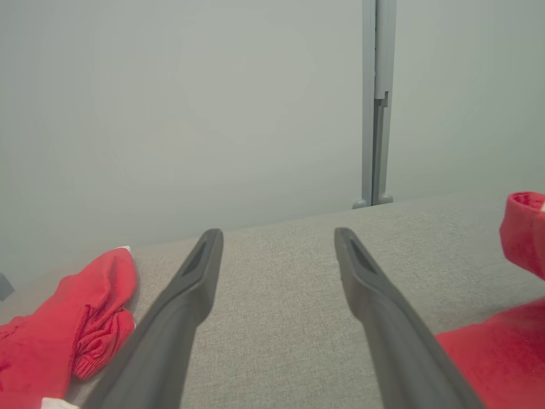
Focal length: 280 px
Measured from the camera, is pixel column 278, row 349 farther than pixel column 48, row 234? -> No
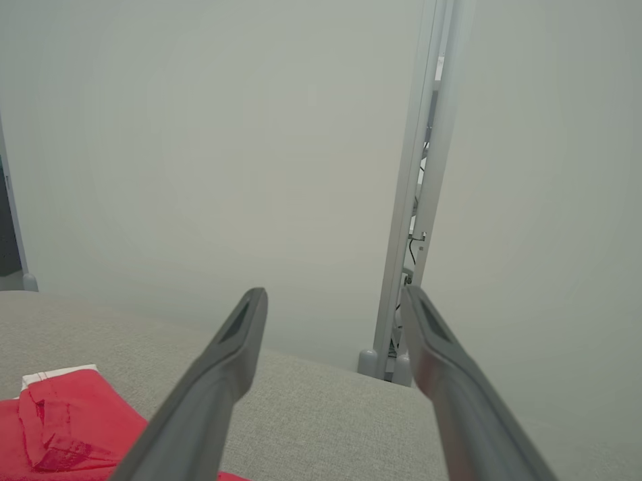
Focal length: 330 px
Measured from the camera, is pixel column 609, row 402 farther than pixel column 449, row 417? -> Yes
